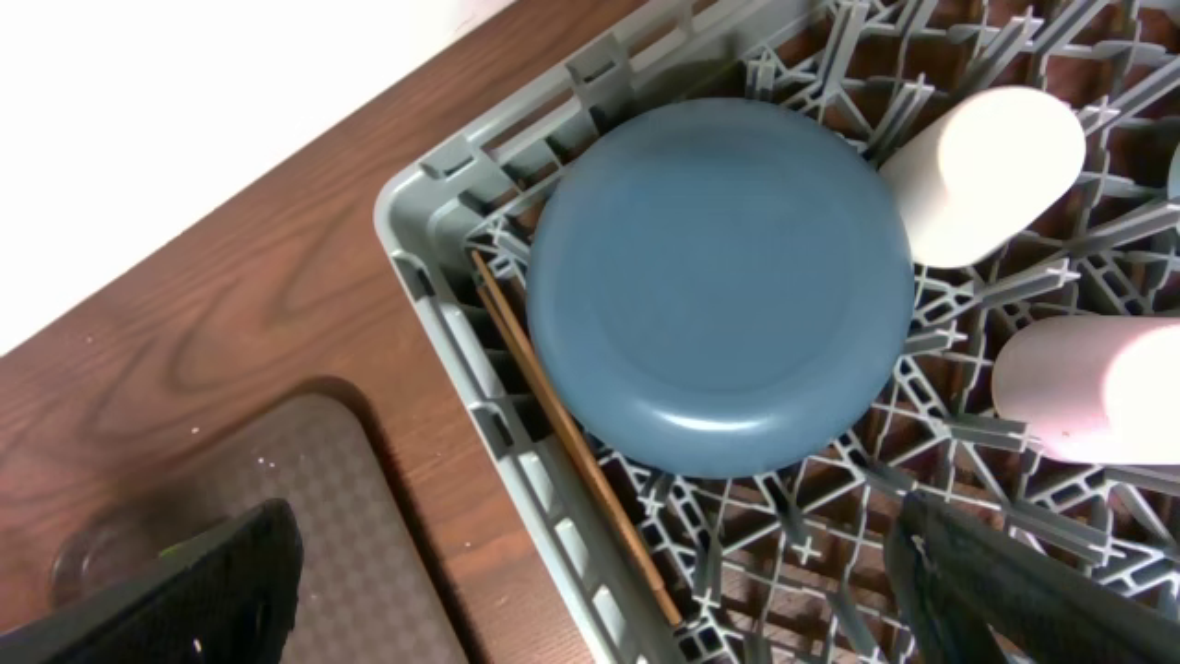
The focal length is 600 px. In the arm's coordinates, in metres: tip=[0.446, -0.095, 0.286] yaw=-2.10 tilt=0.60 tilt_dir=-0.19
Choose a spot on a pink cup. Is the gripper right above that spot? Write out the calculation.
Pink cup: at (1088, 367)
Going straight down, the gripper lands at: (679, 456)
Offset right in the image ≈ 0.172 m
Offset up in the image ≈ 0.040 m
Image right, in the arm's axes = (cos(yaw), sin(yaw)) = (cos(-2.10), sin(-2.10)) = (-0.505, -0.863)
Image up, in the arm's axes = (-sin(yaw), cos(yaw)) = (0.863, -0.505)
Move = offset right * image right + offset up * image up = 0.172 * (-0.505, -0.863) + 0.040 * (0.863, -0.505) = (-0.052, -0.169) m
Target = tip + move = (0.446, -0.095) + (-0.052, -0.169) = (0.394, -0.264) m
Length of the move = sqrt((-0.052)^2 + (-0.169)^2) = 0.177 m
Lined up (within 0.02 m)? 0.177 >= 0.02, so no
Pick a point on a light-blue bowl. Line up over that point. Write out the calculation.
Light-blue bowl: at (723, 273)
Going straight down, the gripper lands at: (679, 456)
Offset right in the image ≈ 0.022 m
Offset up in the image ≈ 0.083 m
Image right, in the arm's axes = (cos(yaw), sin(yaw)) = (cos(-2.10), sin(-2.10)) = (-0.505, -0.863)
Image up, in the arm's axes = (-sin(yaw), cos(yaw)) = (0.863, -0.505)
Move = offset right * image right + offset up * image up = 0.022 * (-0.505, -0.863) + 0.083 * (0.863, -0.505) = (0.061, -0.061) m
Target = tip + move = (0.446, -0.095) + (0.061, -0.061) = (0.507, -0.156) m
Length of the move = sqrt(0.061^2 + (-0.061)^2) = 0.086 m
Lined up before moving (within 0.02 m)? 0.086 >= 0.02, so no
